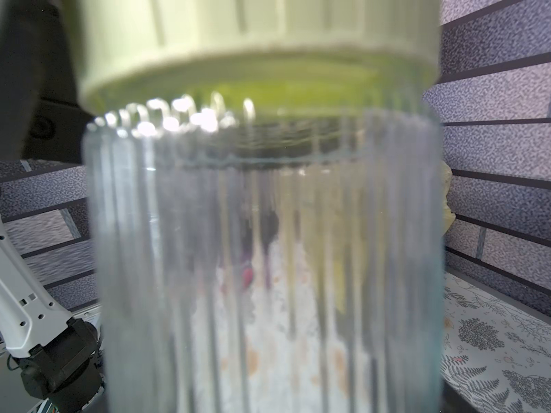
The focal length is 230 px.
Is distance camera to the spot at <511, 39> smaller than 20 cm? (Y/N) N
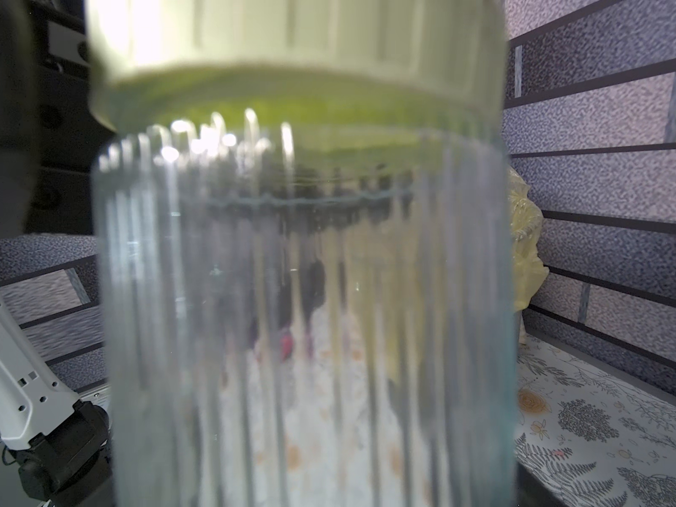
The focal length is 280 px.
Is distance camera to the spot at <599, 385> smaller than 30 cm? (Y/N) N
